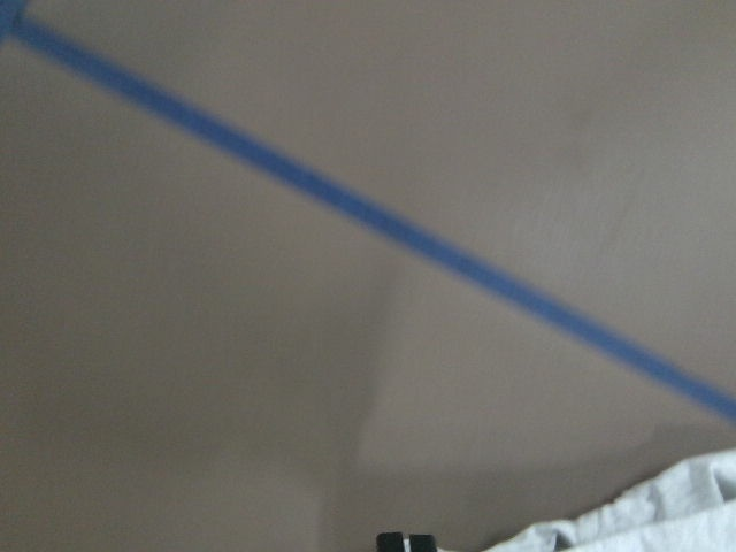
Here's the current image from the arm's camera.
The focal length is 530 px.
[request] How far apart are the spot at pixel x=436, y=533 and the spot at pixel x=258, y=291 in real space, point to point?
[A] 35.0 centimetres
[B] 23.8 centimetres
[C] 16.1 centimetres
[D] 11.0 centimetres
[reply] [D]
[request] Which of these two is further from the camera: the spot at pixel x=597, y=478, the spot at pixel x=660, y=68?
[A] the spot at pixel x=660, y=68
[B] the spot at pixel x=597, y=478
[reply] [A]
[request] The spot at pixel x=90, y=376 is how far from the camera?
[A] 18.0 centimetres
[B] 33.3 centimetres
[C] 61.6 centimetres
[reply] [A]
